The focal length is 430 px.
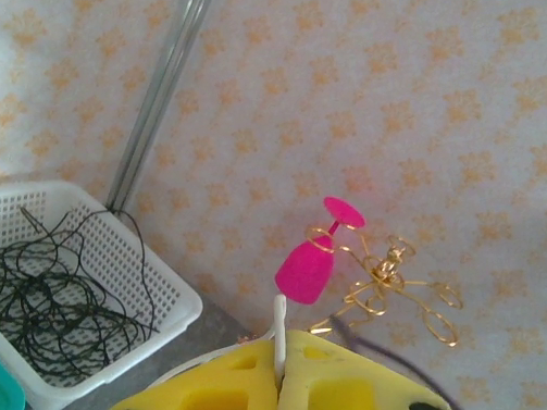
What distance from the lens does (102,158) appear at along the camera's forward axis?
844mm

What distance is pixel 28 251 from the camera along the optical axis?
0.70 meters

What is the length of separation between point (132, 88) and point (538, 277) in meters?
0.75

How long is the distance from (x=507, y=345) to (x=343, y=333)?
26.3cm

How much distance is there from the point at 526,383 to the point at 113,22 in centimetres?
86.6

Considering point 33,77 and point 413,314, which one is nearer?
point 33,77

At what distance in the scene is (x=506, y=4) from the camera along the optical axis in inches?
22.35

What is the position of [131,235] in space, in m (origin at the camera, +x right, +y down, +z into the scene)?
(-0.231, 0.049, 0.697)

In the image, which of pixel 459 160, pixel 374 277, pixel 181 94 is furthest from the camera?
pixel 181 94

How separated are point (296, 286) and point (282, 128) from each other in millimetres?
274

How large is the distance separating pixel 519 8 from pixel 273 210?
0.49 m

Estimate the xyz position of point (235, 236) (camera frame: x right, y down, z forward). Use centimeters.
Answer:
(-7.5, 6.2, 85.0)

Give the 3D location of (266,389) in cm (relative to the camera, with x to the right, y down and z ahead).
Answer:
(-0.1, 2.9, 6.8)

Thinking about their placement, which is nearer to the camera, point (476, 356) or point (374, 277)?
point (374, 277)

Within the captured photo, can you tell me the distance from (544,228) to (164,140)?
688 millimetres

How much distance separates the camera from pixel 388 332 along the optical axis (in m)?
0.75

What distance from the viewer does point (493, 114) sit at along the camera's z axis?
60.7 cm

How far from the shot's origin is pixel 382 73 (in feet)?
2.17

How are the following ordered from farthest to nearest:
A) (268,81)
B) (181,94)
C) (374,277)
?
(181,94) → (268,81) → (374,277)

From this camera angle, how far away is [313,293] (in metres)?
0.71

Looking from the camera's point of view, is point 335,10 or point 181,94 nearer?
point 335,10

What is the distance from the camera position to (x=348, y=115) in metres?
0.70

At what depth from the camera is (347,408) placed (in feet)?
0.24
